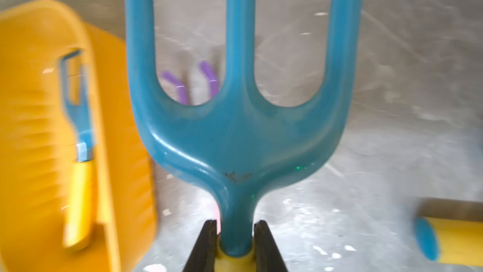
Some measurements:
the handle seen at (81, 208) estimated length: 9.9 centimeters
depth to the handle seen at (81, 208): 22.5 centimeters
